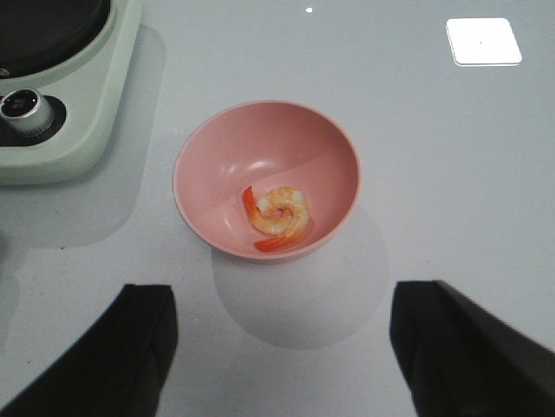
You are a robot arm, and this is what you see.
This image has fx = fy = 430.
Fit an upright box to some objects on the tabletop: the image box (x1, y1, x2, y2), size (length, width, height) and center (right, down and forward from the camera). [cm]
1. pink bowl: [173, 101, 361, 261], [13.2, 12.6, 5.8], [-0.6, -1.6, 33.6] cm

